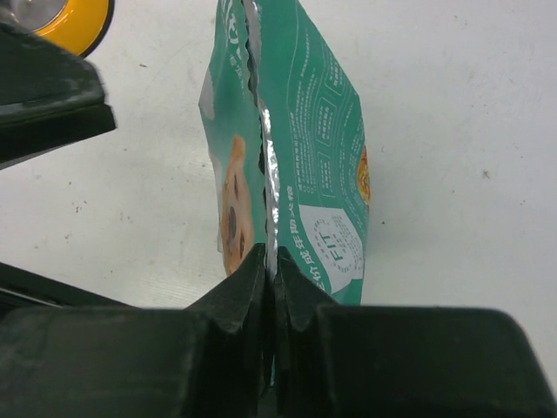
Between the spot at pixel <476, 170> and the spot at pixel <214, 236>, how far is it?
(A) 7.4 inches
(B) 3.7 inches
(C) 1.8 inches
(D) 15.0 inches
D
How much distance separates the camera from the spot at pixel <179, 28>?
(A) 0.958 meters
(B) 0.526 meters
B
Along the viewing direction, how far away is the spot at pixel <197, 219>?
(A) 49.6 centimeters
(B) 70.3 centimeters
A
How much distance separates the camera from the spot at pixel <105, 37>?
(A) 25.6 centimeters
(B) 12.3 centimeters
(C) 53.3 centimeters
C
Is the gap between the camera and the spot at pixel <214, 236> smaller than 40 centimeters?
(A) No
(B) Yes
A
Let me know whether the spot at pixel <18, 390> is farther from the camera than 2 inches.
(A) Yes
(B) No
B
